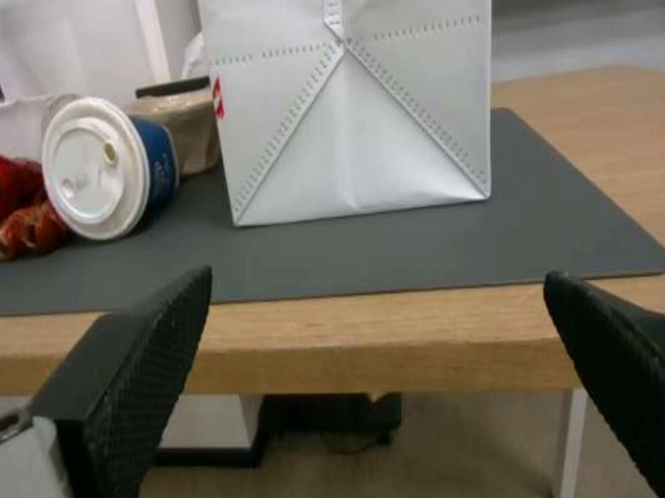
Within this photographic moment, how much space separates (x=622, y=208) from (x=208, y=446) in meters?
1.160

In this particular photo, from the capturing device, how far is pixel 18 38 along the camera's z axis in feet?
2.854

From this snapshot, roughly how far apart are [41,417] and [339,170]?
24.6cm

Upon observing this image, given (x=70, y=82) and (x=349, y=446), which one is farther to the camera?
(x=349, y=446)

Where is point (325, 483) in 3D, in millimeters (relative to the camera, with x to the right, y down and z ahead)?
(-20, 476, 1070)

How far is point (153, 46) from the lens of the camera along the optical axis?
0.816 metres

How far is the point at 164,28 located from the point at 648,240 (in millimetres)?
870

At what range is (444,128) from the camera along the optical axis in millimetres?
280

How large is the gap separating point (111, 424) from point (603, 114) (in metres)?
0.491

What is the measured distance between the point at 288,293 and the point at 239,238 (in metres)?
0.101

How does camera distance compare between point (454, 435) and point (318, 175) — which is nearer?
point (318, 175)

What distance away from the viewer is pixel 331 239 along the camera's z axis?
27.5 centimetres

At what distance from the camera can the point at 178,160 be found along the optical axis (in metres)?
0.468

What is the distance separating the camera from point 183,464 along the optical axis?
118.2 cm

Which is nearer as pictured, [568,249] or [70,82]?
[568,249]

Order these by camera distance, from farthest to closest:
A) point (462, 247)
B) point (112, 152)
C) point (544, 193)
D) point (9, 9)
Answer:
1. point (9, 9)
2. point (112, 152)
3. point (544, 193)
4. point (462, 247)

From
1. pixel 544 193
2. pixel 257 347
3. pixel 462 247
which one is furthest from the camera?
pixel 544 193

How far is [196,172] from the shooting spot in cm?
49.5

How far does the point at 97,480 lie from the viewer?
0.226ft

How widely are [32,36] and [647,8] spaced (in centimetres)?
310.9

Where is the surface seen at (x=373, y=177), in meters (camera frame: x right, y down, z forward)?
(0.030, -0.039, 0.297)

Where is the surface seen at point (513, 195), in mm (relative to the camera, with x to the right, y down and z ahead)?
(127, -28, 279)

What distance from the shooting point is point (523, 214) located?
0.822 ft
